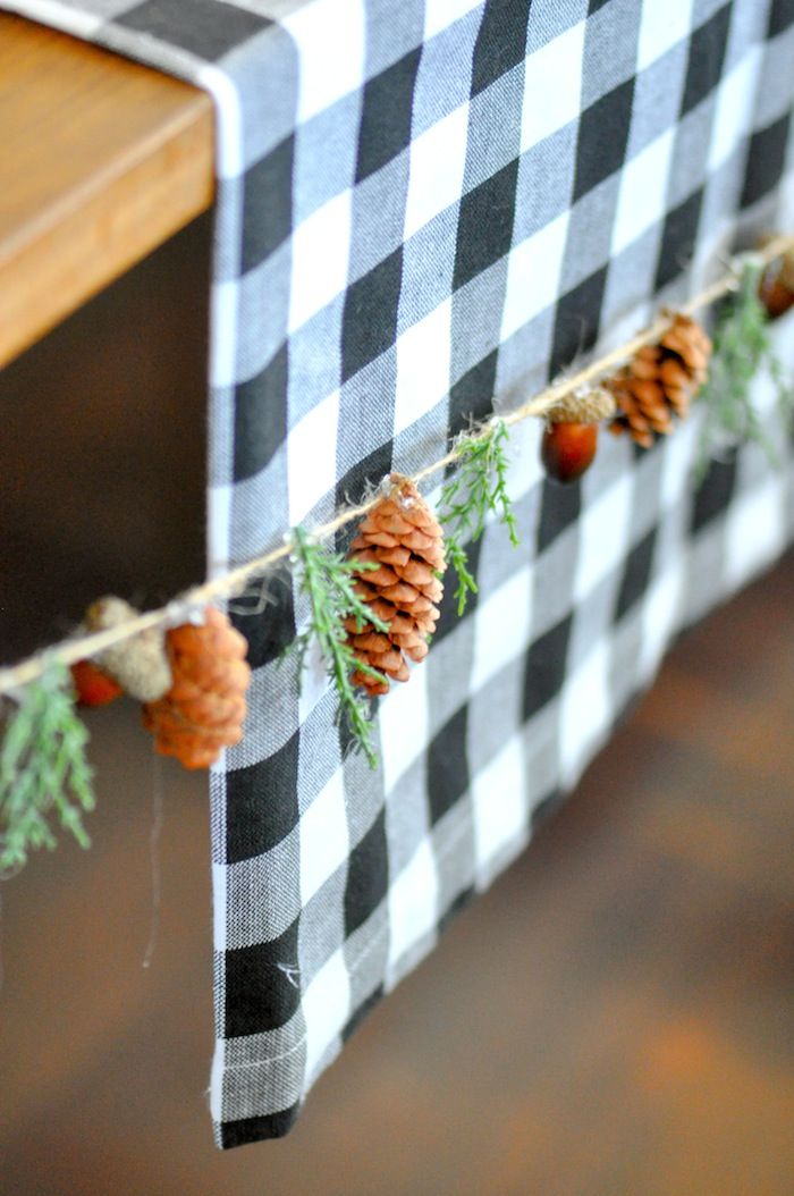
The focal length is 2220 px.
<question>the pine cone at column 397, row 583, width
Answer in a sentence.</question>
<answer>The pine cone at column 397, row 583 measures 0.022 m across.</answer>
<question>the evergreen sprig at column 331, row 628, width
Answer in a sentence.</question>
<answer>The evergreen sprig at column 331, row 628 measures 0.021 m across.</answer>
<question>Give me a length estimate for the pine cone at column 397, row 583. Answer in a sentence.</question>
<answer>Judging from the image, the pine cone at column 397, row 583 is about 0.054 m long.</answer>
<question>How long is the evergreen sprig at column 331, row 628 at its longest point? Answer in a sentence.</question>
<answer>At full length, the evergreen sprig at column 331, row 628 measures close to 0.062 m.</answer>
